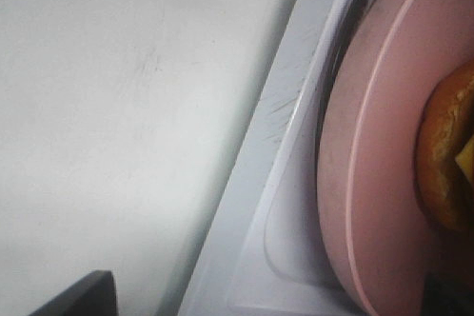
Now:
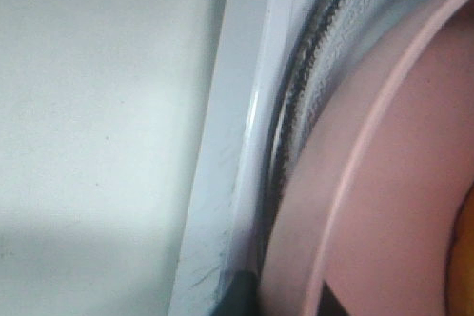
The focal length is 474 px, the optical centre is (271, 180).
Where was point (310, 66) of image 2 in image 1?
out of view
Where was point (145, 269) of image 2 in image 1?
[228, 107]
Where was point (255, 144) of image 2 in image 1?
[331, 28]
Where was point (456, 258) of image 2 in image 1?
[428, 130]
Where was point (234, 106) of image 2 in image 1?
[319, 3]
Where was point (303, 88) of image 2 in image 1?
[366, 0]
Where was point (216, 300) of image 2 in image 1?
[291, 119]
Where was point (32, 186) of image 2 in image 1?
[180, 29]
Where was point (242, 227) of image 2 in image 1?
[313, 78]
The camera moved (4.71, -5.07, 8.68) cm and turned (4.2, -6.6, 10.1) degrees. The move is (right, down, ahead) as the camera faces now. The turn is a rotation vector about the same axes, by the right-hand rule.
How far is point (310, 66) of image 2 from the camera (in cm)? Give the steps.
Match in image 1: out of view, so can't triangulate
Depth ≈ 13.9 cm
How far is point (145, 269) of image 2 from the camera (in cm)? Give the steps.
Match in image 1: (228, 107)
Lens distortion: small
Without the rotation = (228, 107) rotated by (-4.2, 6.6, -10.1) degrees = (274, 146)
Parallax in x = 274 - 145 = 129 px
Pixels from centre = 274 - 271 = 3 px
Depth = (focal length * move right - pixels from centre * move ahead) / parallax = (474 * 4.71 - 3 * 8.68) / 129 = (2232.54 - 26.04) / 129 = 2206.5 / 129 = 17.1 cm
